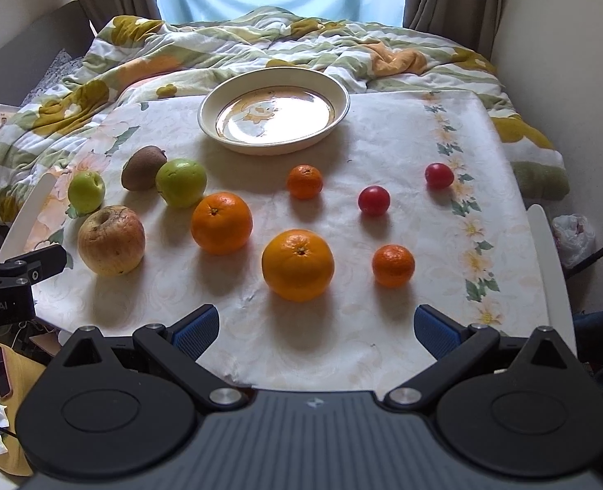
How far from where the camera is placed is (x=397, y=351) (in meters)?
0.225

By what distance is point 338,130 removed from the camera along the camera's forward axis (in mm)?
367

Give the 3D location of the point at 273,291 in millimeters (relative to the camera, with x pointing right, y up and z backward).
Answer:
(-24, -40, -259)

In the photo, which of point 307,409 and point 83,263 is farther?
point 83,263

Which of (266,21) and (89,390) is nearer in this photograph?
(89,390)

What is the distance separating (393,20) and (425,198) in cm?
145.2

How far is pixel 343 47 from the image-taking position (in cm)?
84.6

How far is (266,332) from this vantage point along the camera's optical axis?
0.240 m

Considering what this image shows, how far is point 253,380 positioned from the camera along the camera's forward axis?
0.218 meters

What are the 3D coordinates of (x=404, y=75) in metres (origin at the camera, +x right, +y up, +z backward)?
(0.310, 0.516, -0.793)

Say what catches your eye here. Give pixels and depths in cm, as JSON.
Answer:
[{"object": "empty cream plate", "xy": [338, 89], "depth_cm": 37.2}, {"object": "wrinkled yellow apple", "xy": [111, 239], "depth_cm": 22.9}]

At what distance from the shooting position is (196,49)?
2.707ft

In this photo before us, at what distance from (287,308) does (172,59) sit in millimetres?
961

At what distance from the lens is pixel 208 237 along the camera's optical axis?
0.833 feet

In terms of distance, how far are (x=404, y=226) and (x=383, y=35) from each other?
105.6 centimetres

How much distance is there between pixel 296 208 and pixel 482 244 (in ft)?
0.640

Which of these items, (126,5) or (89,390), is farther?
(126,5)

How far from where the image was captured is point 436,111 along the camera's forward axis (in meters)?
0.395
